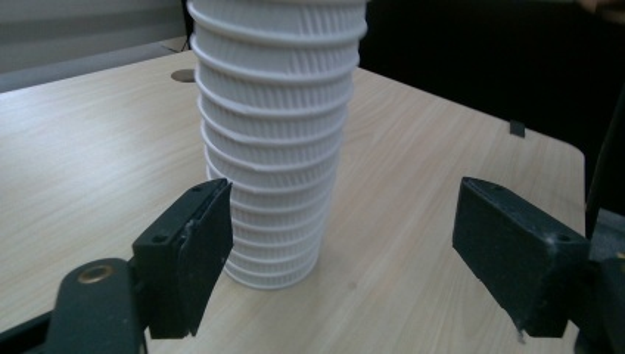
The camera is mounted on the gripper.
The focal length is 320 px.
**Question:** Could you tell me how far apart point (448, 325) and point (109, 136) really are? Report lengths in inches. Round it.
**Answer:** Roughly 14 inches

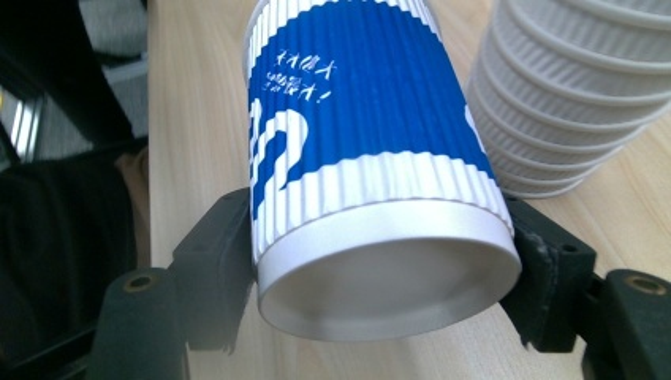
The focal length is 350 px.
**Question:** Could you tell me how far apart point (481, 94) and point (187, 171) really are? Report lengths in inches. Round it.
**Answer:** Roughly 7 inches

